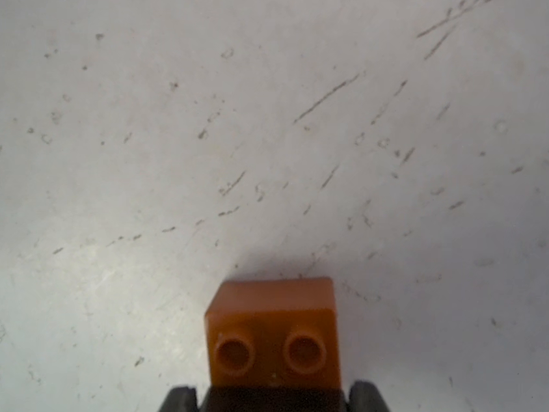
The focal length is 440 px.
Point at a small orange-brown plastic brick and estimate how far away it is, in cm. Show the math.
Pixel: (268, 320)
Edges: (206, 338), (336, 333)
Span in pixels = √((336 - 206)² + (338 - 333)²) = 130 px
Physical span ≈ 3.0 cm
Distance from the camera = focal length × physical span / span in pixels = 440 × 3.0 / 130 = 10.2 cm
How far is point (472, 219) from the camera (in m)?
0.115
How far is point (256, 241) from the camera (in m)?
0.122
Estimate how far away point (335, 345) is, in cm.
10.0
